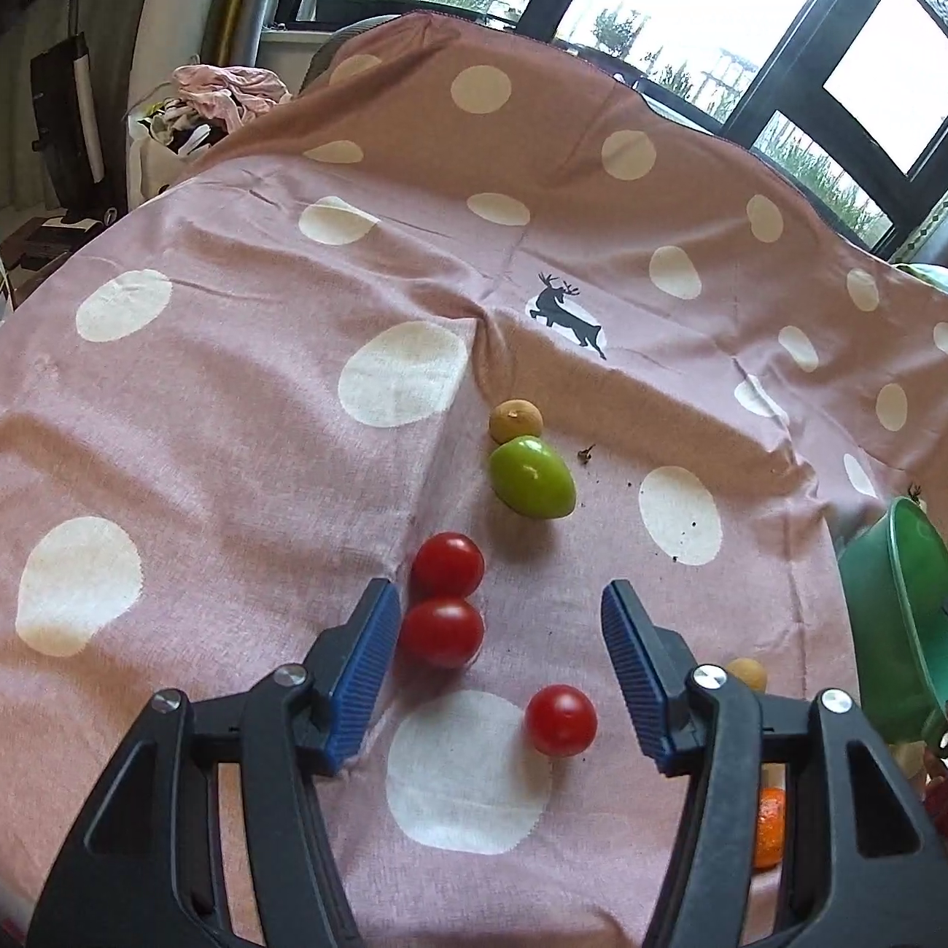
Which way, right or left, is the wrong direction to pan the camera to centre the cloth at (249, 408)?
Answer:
Right
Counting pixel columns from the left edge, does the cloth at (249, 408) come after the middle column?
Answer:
No
